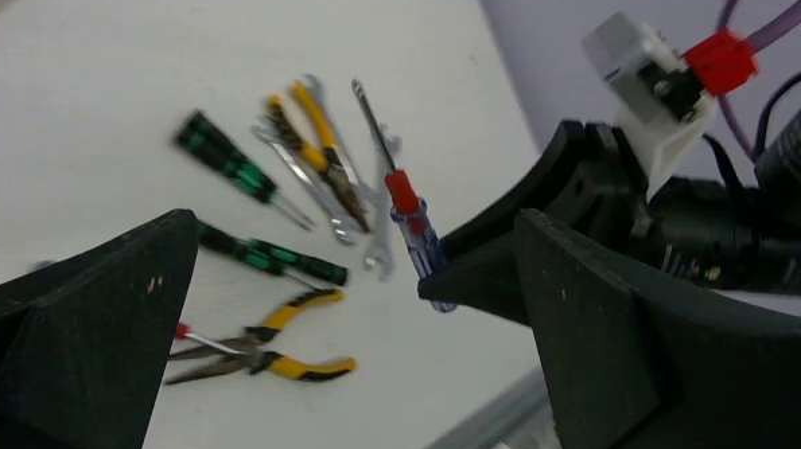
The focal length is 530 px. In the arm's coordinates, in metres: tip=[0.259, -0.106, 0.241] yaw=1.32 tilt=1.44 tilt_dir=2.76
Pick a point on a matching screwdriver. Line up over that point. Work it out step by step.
Matching screwdriver: pixel (411, 209)
Going straight down, the gripper lands at: (77, 338)
Offset right in the picture ≈ 0.090 m
Offset up in the picture ≈ 0.050 m
Picture right, in the arm's axes = (cos(yaw), sin(yaw)) = (cos(1.32), sin(1.32)) = (0.248, 0.969)
Picture up, in the arm's axes = (-sin(yaw), cos(yaw)) = (-0.969, 0.248)
Move = offset right × picture right + offset up × picture up = 0.090 × (0.248, 0.969) + 0.050 × (-0.969, 0.248) = (-0.026, 0.100) m
New position = tip + move = (0.259, -0.106) + (-0.026, 0.100) = (0.233, -0.006) m
Length of the move = √((-0.026)² + 0.100²) = 0.103 m
Lined up already (within 0.02 m)? 0.103 ≥ 0.02, so no
